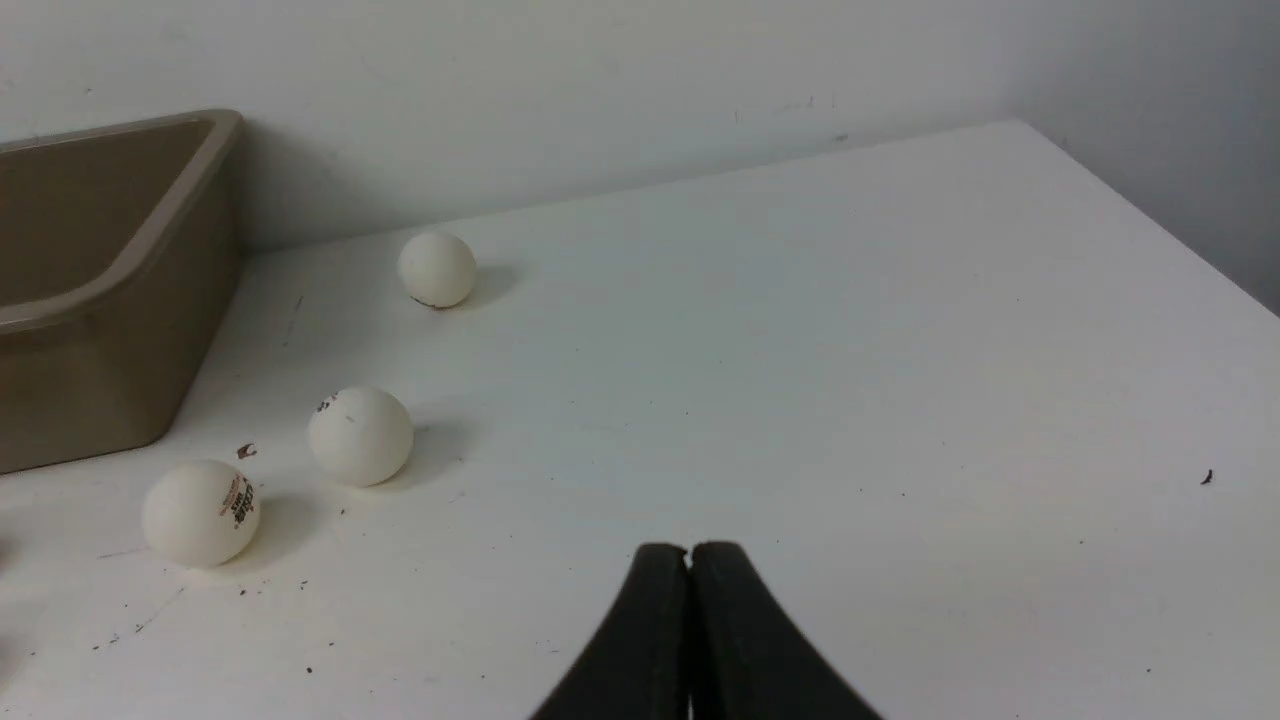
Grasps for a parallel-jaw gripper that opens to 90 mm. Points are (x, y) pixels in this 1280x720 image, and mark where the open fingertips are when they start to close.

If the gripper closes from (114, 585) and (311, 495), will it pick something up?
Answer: Yes

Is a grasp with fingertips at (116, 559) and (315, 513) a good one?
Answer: Yes

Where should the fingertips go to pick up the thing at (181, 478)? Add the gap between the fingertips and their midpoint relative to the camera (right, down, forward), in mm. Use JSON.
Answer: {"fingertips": [[133, 581], [292, 496]], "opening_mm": 61, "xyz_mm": [-170, 62, 349]}

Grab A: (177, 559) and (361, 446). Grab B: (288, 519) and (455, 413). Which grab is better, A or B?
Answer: B

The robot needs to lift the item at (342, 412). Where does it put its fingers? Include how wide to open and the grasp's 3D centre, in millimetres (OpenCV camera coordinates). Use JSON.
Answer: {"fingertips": [[299, 505], [444, 422]], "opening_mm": 66, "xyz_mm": [-116, 35, 372]}

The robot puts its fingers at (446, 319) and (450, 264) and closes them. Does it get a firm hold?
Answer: Yes

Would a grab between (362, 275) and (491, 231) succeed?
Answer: No

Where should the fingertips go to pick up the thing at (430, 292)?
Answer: [[375, 317], [513, 267]]

